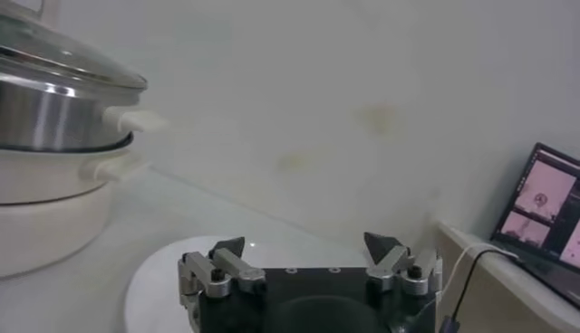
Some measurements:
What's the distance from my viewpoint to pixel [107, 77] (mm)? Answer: 299 millimeters.
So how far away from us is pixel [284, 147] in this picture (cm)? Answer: I'd estimate 69.1 centimeters.
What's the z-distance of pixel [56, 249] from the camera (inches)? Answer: Somewhere near 13.0 inches.
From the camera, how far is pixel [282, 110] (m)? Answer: 0.673 meters, roughly.
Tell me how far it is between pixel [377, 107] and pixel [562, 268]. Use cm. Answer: Best guess: 56.3 centimeters.
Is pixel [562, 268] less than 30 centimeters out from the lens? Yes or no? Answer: no
